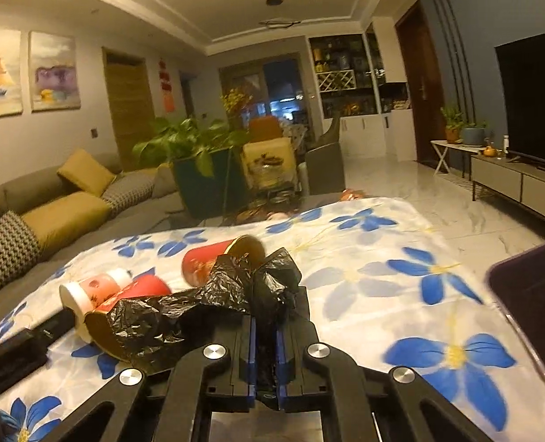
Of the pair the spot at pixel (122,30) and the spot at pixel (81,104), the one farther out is the spot at pixel (122,30).
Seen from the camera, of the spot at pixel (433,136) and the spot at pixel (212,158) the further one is the spot at pixel (433,136).
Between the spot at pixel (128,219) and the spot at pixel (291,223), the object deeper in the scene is the spot at pixel (128,219).
